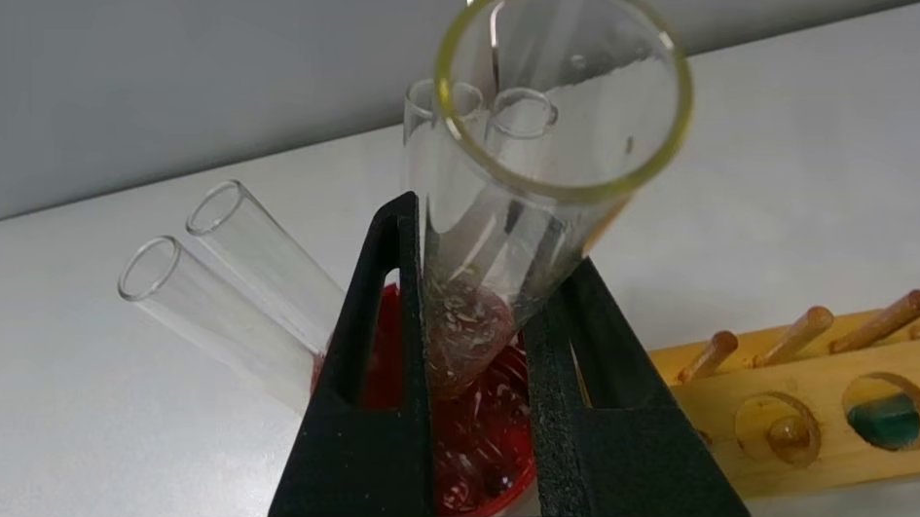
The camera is 29.0 cm above the table.
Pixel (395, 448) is 21.1 cm above the table.
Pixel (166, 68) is 7.9 cm above the table.
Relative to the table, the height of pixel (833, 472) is 8.7 cm.
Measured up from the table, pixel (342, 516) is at 21.7 cm.
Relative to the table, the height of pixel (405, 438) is 21.1 cm.
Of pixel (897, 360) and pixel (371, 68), pixel (371, 68) is lower.
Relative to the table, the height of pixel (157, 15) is 11.0 cm.
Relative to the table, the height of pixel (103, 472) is 0.0 cm.
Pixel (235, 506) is 0.0 cm above the table.
